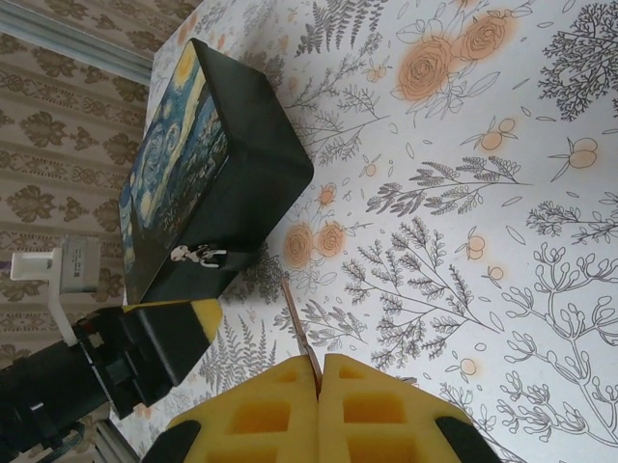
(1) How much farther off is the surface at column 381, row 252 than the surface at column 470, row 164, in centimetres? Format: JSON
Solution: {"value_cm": 4.1}
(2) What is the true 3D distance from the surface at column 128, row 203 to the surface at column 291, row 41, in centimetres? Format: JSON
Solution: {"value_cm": 26.6}
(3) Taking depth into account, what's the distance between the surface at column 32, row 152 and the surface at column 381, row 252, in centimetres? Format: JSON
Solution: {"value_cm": 71.8}
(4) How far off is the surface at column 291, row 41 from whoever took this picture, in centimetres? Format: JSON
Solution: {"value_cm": 38.6}
